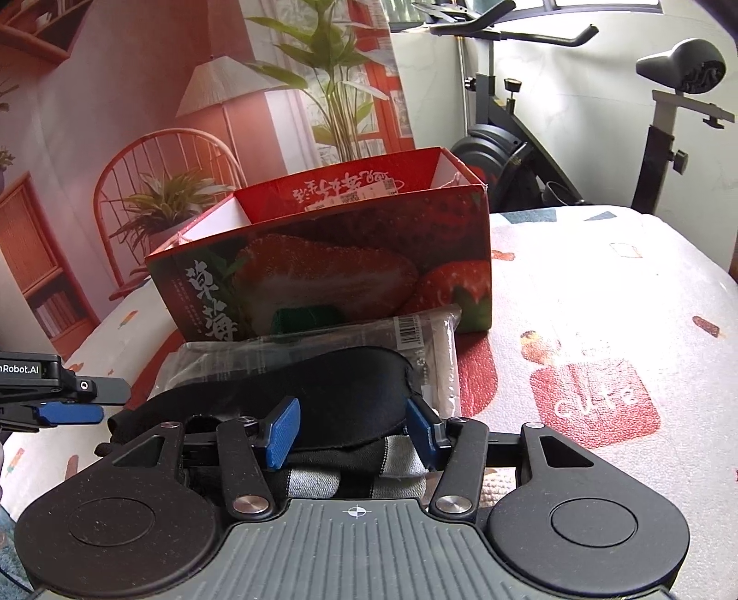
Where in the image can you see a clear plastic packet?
(323, 351)

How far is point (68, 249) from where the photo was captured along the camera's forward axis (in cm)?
66.9

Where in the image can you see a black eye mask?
(332,397)

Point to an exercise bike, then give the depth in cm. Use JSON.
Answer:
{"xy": [502, 158], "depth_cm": 90.0}

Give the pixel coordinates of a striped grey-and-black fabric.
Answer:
(351,476)

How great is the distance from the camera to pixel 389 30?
0.702m

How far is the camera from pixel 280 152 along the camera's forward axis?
2.600 ft

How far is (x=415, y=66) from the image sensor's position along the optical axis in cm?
106.1

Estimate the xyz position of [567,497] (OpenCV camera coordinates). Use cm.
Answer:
(4.3, 3.5, 5.3)

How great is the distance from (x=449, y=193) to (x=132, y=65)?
856 millimetres

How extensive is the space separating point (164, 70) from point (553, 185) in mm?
958

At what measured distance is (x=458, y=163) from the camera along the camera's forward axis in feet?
0.980

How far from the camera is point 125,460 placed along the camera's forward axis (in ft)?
0.221

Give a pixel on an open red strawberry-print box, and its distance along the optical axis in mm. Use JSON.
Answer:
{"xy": [332, 273], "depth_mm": 269}

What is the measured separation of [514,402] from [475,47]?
146.9cm

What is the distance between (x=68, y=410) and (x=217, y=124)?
78.4cm

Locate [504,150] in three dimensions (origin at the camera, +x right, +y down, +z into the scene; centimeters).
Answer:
(46.3, -52.7, 88.5)

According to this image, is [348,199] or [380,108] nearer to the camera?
[348,199]

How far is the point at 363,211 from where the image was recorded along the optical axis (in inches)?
9.32

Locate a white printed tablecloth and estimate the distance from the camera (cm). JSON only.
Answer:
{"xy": [600, 286], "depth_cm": 29.3}

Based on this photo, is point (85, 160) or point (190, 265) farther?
point (85, 160)

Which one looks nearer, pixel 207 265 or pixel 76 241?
pixel 207 265

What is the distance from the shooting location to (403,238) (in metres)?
0.246
